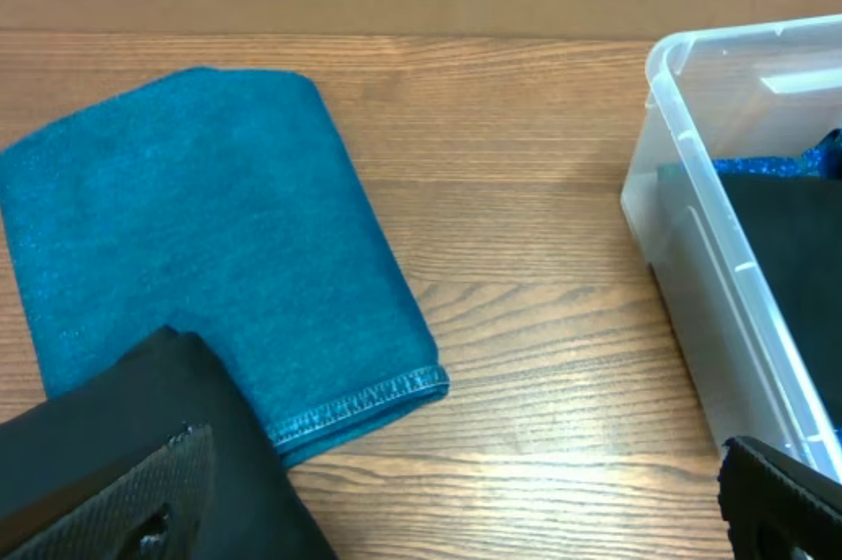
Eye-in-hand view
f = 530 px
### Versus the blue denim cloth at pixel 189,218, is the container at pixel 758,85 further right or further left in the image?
right

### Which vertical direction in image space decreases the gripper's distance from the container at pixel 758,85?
up

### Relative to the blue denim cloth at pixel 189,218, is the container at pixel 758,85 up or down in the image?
up

